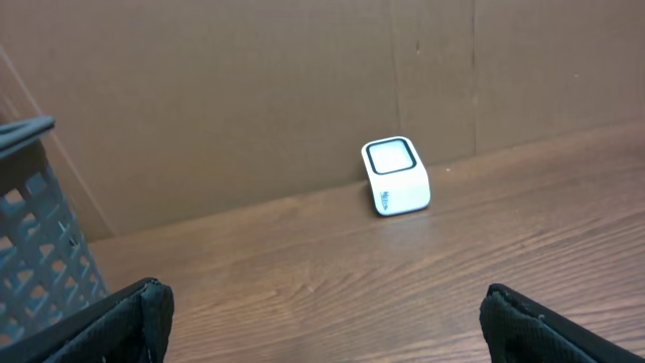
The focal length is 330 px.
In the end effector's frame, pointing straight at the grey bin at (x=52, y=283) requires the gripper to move down.
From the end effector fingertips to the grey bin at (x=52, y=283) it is 29.1 centimetres.
